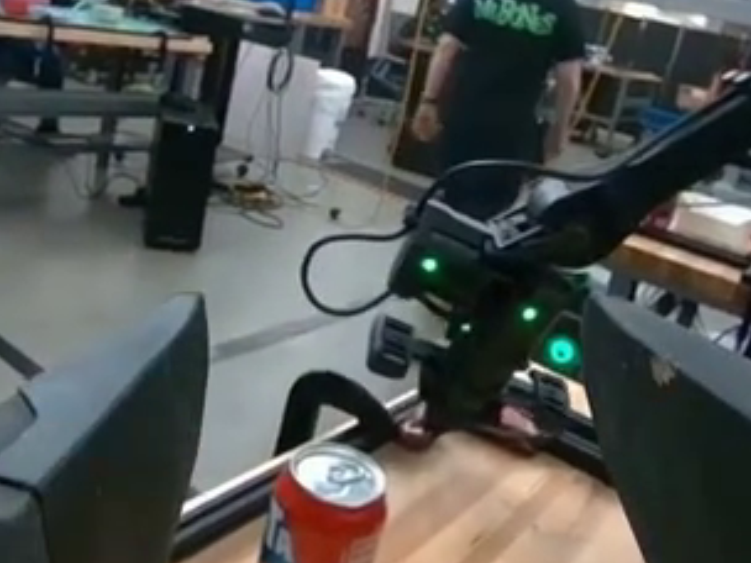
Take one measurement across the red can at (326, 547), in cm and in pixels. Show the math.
Physical size: about 6.3 cm
Edge pixels: (263, 531), (373, 559)
Size in pixels = sqrt((373 - 263)^2 + (559 - 531)^2) = 114 px
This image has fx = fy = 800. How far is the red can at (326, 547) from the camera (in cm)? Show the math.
Depth = focal length * physical size / size in pixels = 800 * 6.3 / 114 = 44.2 cm
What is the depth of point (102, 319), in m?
2.82
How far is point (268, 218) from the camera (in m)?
4.38
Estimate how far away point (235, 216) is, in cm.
430.6
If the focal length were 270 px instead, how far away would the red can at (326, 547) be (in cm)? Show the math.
Depth = focal length * physical size / size in pixels = 270 * 6.3 / 114 = 14.9 cm
